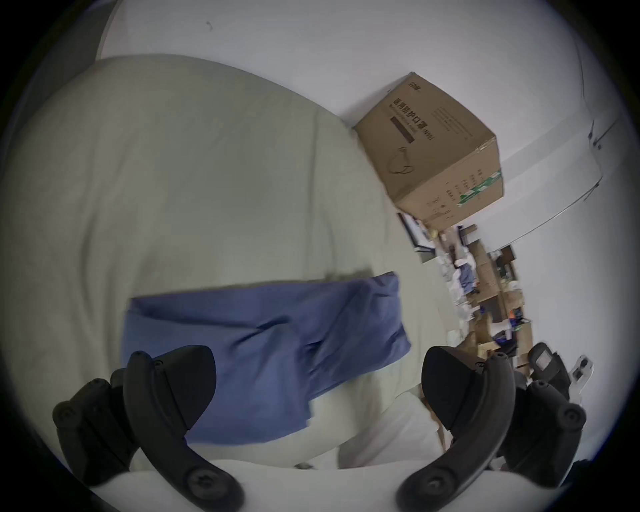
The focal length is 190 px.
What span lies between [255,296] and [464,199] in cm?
93.7

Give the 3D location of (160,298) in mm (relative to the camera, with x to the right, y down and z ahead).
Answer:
(-172, 45, 153)

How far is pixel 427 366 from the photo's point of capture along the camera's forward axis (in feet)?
0.239

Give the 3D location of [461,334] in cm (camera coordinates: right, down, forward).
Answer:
(63.5, 34.8, 65.0)

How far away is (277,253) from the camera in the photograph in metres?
0.276

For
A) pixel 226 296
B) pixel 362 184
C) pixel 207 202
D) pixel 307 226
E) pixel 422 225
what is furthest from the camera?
pixel 422 225

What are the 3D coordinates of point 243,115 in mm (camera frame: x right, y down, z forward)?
(-193, -355, 364)

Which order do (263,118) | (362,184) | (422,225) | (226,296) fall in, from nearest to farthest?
(226,296) → (263,118) → (362,184) → (422,225)

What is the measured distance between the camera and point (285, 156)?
0.387 metres

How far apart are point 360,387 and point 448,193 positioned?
767 millimetres

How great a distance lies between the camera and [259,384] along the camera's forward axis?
17.8 cm

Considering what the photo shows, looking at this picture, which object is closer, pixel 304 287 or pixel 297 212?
pixel 304 287

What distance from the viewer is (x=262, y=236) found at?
10.69 inches

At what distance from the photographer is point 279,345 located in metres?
0.212

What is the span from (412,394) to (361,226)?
1.423ft

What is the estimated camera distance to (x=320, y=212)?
1.232 feet

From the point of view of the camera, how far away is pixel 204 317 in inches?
6.96

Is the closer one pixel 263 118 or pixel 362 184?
pixel 263 118

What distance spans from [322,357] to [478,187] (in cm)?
89.7

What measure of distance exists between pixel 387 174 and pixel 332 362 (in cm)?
74.6

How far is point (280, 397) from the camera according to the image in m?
0.183

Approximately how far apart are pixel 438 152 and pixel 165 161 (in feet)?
2.589

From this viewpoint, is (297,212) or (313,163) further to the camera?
(313,163)
